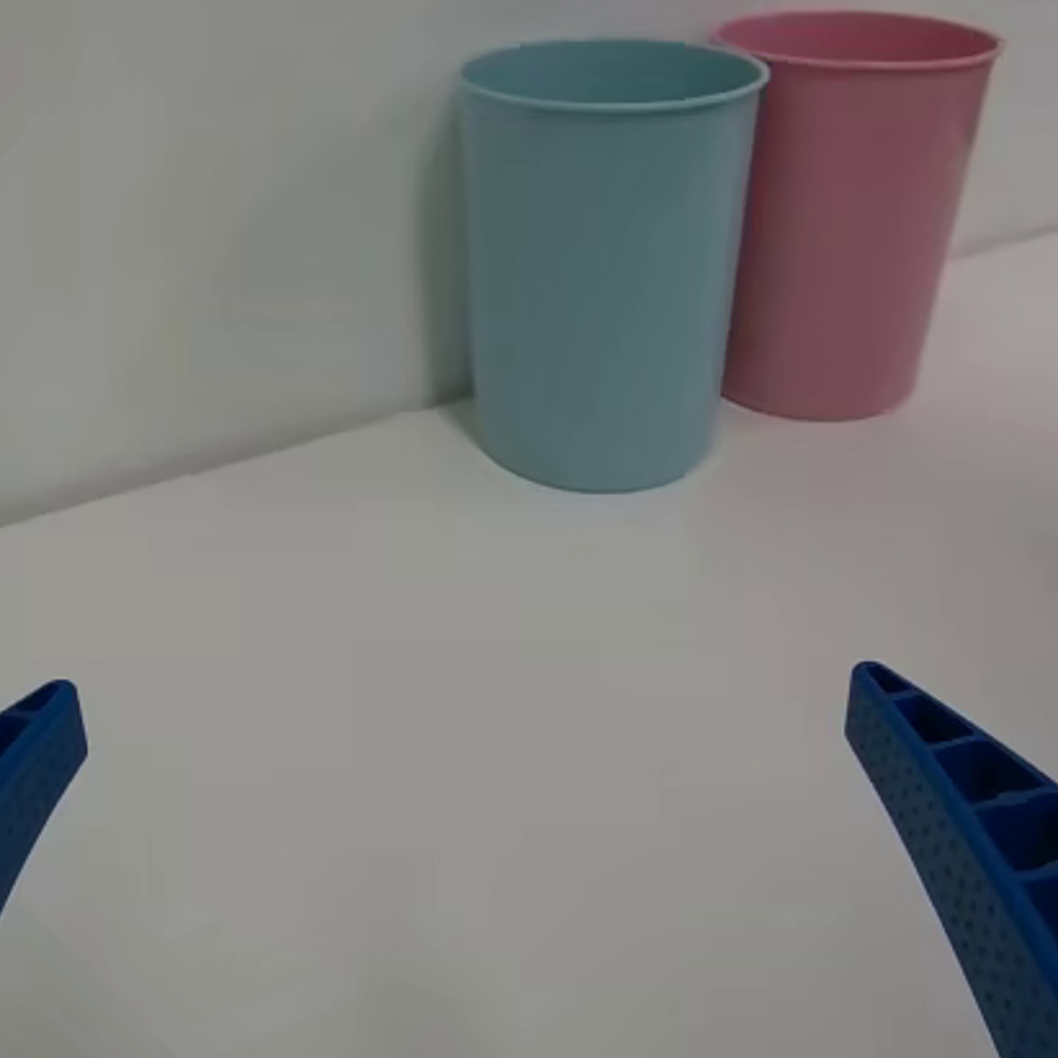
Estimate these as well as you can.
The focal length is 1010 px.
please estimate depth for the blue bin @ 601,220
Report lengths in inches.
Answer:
19.9 in
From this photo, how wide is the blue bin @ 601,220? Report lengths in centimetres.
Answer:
14.5 cm
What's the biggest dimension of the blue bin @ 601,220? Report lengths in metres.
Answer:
0.264 m
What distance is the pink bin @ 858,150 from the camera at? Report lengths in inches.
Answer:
21.8 in
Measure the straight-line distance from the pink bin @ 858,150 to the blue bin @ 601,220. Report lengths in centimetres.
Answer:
16.2 cm
